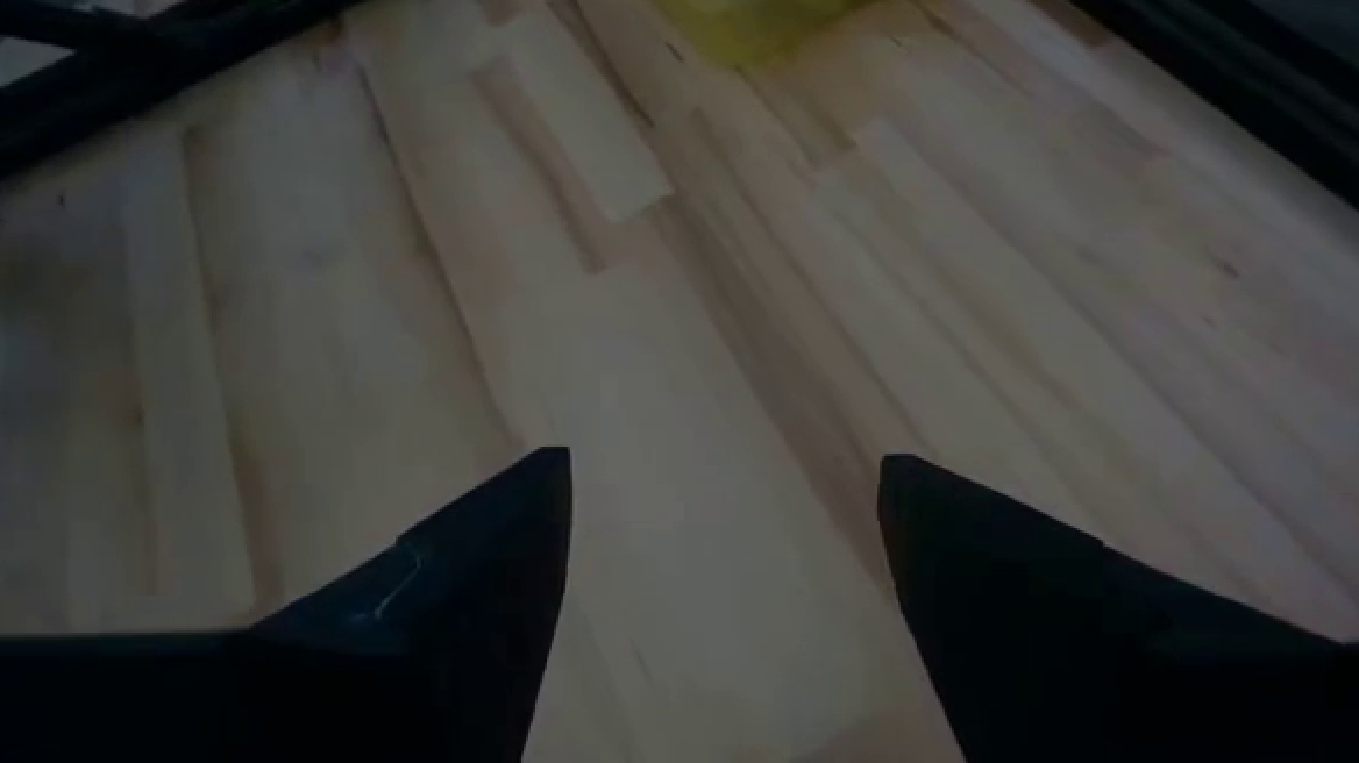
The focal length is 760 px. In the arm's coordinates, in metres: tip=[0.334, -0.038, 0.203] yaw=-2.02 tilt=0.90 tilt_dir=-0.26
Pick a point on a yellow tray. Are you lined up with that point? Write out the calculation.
Yellow tray: pixel (745, 10)
Spot straight below the gripper: (817, 663)
Offset right in the image ≈ -0.007 m
Offset up in the image ≈ 0.332 m
Image right, in the arm's axes = (cos(yaw), sin(yaw)) = (cos(-2.02), sin(-2.02)) = (-0.434, -0.901)
Image up, in the arm's axes = (-sin(yaw), cos(yaw)) = (0.901, -0.434)
Move = offset right * image right + offset up * image up = -0.007 * (-0.434, -0.901) + 0.332 * (0.901, -0.434) = (0.302, -0.138) m
New position = tip + move = (0.334, -0.038) + (0.302, -0.138) = (0.636, -0.176) m
Distance to move = sqrt(0.302^2 + (-0.138)^2) = 0.332 m
Lined up (within 0.02 m)? 0.332 >= 0.02, so no
